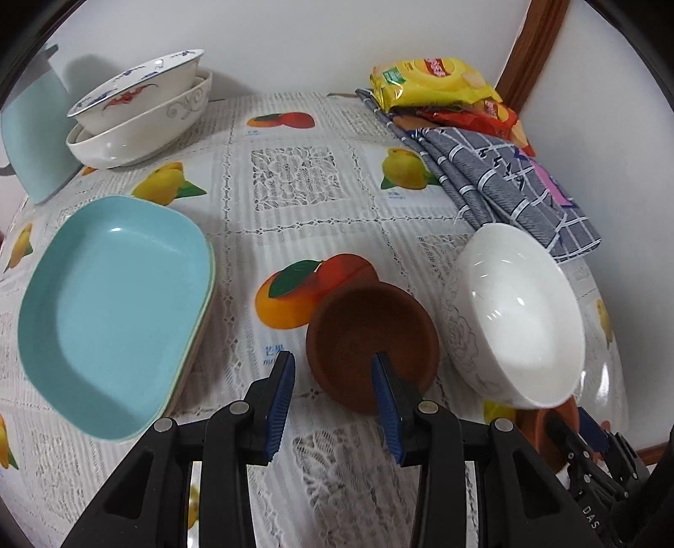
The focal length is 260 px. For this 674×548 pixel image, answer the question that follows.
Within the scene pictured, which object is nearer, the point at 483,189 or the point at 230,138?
the point at 483,189

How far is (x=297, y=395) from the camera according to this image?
0.14 meters

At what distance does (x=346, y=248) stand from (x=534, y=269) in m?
0.15

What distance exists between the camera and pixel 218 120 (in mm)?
252

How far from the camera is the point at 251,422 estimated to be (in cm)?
7.3

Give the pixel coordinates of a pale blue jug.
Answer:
(34, 127)

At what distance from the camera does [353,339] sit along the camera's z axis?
14.2 centimetres

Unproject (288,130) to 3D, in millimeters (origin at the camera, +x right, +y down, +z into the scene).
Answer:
(-50, -187, 251)

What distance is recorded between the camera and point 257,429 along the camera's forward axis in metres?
0.07

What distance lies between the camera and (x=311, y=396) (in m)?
0.14

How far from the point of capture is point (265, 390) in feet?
0.29

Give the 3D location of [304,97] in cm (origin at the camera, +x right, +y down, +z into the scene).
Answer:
(-4.2, -29.8, 30.9)

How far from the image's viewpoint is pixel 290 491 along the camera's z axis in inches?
4.37

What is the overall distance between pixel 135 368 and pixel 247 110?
329 millimetres

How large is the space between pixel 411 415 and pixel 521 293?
0.15 metres

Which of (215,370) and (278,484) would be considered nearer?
(278,484)

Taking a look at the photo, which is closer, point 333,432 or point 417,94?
point 333,432

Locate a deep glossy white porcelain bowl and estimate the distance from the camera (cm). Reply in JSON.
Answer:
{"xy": [514, 316], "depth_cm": 16.8}

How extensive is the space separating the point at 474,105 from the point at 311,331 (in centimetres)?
41.7
